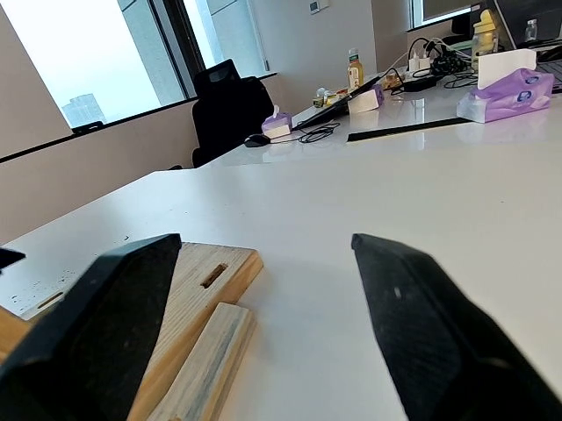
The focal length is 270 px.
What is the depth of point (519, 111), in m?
0.486
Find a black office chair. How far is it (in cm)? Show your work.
Pixel: (228, 105)
Opposite edges: (194, 121), (265, 86)
Apparent span = √((265 - 194)² + (121 - 86)²) = 79 px
Real span ≈ 48.4 cm
Depth = focal length × real span / apparent span = 270 × 48.4 / 79 = 165.4 cm
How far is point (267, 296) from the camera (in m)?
0.269
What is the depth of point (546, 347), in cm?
15.9
